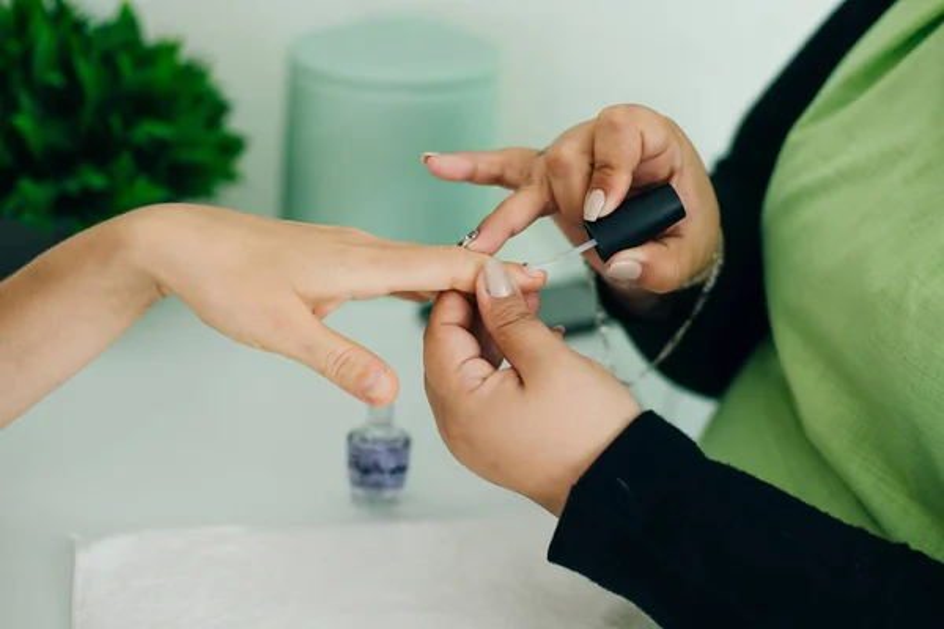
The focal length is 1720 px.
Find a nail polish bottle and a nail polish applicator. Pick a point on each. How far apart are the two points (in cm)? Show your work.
Nail polish bottle: pixel (378, 456), depth ≈ 84.1 cm
Nail polish applicator: pixel (628, 225), depth ≈ 76.0 cm
Gap across the image ≈ 15.8 cm
Depth gap = 84.1 − 76.0 = 8.1 cm
Total distance = √(gap across the image² + depth gap²) = √(15.8² + 8.1²) = 17.8 cm
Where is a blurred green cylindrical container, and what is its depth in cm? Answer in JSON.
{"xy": [387, 126], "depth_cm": 108.7}
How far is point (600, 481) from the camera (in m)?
0.67
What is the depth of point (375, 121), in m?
1.08
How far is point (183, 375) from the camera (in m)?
0.95
